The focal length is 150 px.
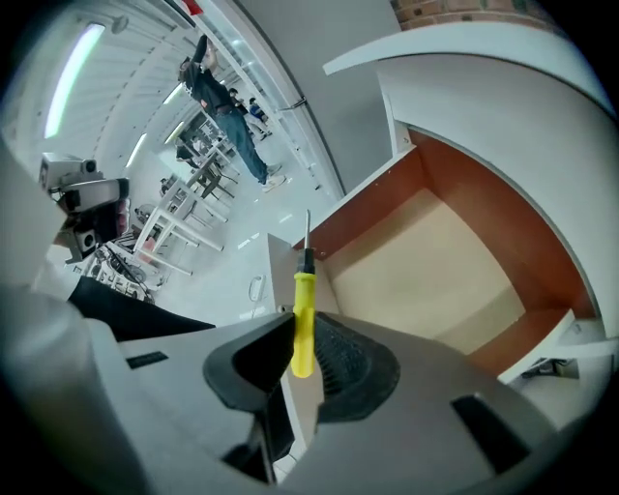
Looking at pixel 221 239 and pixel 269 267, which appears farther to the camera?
pixel 221 239

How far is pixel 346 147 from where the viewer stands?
526 millimetres

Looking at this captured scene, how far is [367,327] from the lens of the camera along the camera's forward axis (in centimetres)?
8.0

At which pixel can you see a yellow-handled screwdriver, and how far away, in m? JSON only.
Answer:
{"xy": [302, 320], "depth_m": 0.105}

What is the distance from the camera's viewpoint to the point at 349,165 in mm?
592

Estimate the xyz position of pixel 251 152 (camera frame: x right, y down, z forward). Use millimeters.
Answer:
(-558, -910, 1302)

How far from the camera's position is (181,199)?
1441 millimetres

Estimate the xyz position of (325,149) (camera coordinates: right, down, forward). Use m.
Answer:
(0.073, -0.362, 0.516)

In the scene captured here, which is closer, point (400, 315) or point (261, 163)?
point (400, 315)

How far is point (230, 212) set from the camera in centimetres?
182.2

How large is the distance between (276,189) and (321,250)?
56.49 inches

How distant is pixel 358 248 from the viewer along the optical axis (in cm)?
29.3

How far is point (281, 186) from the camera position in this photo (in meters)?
1.54

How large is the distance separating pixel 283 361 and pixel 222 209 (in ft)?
7.75

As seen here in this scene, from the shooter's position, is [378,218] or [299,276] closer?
[299,276]

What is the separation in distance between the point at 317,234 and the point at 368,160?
54.7 cm

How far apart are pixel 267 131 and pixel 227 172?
5.319 feet

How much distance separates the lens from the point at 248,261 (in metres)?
1.18
